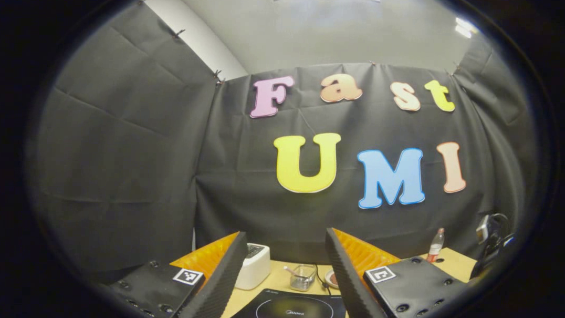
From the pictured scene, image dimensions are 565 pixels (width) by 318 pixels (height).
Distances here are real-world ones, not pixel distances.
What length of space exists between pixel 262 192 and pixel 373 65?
4.334ft

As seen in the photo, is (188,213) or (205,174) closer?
(188,213)

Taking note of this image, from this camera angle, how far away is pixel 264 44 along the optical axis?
2.235 metres

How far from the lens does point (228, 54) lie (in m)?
2.328

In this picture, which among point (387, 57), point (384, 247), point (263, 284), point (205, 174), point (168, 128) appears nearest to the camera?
point (263, 284)

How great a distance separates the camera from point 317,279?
564 millimetres

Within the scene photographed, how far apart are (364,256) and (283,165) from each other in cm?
80.3

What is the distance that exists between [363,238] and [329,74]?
3.973ft

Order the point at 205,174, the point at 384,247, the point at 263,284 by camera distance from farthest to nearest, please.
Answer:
1. the point at 205,174
2. the point at 384,247
3. the point at 263,284

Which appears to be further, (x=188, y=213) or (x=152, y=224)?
(x=188, y=213)

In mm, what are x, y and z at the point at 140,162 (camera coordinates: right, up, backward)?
(-705, -21, -613)

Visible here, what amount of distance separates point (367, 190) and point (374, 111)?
51.7cm

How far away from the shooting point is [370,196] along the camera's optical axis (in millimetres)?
726

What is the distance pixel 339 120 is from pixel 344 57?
2.299 metres

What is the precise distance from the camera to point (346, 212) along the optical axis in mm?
744

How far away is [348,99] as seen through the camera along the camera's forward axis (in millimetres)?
927

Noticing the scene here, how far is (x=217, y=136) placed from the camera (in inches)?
42.50

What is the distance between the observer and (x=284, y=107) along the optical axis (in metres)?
1.038

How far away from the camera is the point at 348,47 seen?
6.481ft

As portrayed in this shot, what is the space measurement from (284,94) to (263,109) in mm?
190

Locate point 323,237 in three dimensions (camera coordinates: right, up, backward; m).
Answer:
(0.205, -0.449, -0.747)

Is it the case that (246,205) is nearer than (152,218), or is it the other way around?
(152,218)

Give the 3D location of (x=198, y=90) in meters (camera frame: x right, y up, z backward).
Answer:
(-0.671, 0.625, -1.121)
